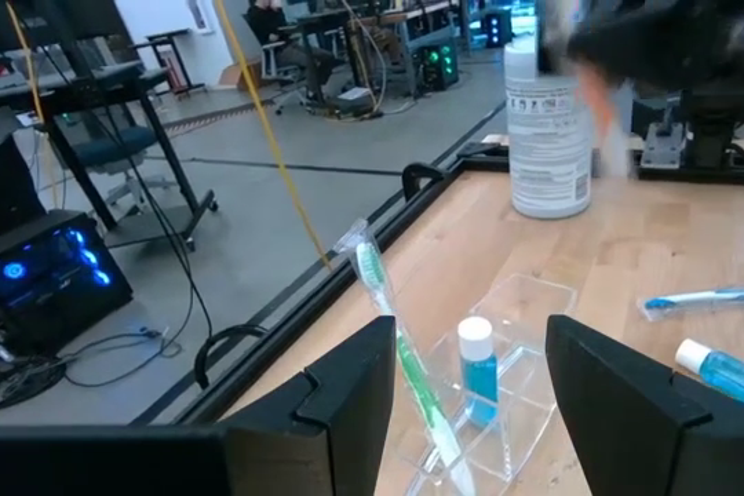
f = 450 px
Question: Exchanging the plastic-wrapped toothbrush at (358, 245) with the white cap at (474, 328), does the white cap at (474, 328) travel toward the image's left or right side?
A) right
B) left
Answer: B)

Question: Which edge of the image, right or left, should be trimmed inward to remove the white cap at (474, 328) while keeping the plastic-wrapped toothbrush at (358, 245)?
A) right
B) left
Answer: A)

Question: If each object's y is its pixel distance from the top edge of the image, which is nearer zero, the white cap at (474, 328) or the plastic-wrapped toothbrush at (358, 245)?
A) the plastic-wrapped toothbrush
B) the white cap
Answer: A)

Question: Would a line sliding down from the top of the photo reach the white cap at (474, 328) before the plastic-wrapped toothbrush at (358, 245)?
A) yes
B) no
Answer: B)

